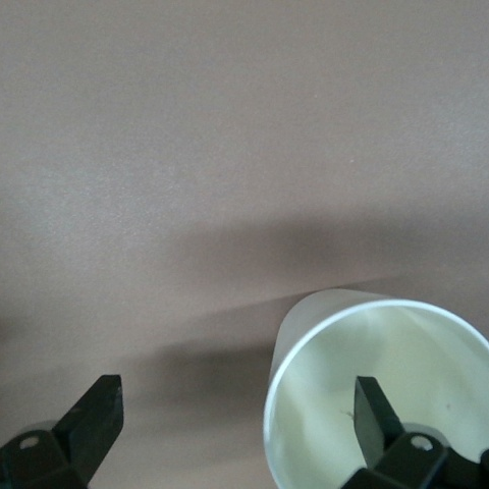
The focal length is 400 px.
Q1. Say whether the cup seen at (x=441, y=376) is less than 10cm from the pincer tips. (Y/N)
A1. Y

